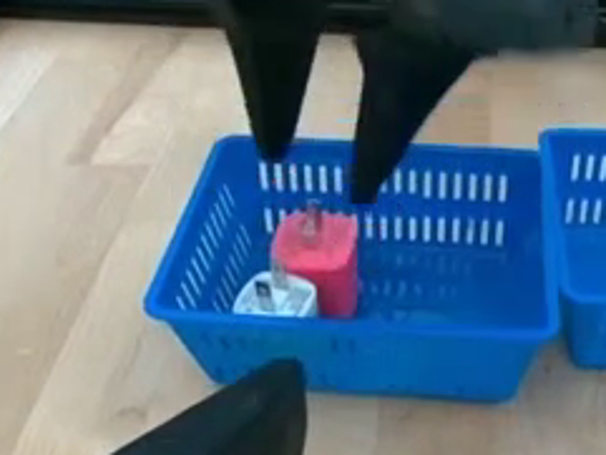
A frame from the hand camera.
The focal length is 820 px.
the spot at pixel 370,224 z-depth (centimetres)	39.3
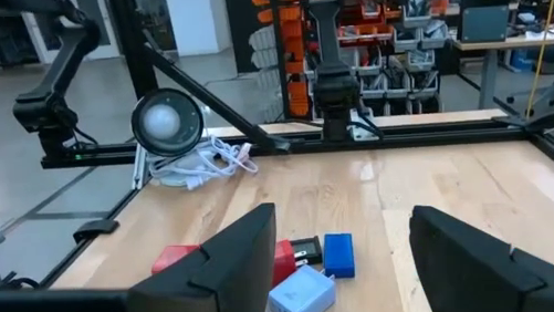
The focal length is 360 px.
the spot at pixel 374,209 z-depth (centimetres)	51.2
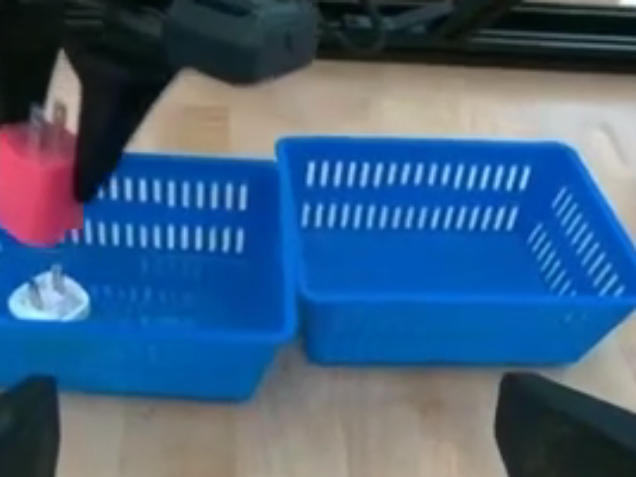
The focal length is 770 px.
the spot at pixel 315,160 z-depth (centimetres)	39.5
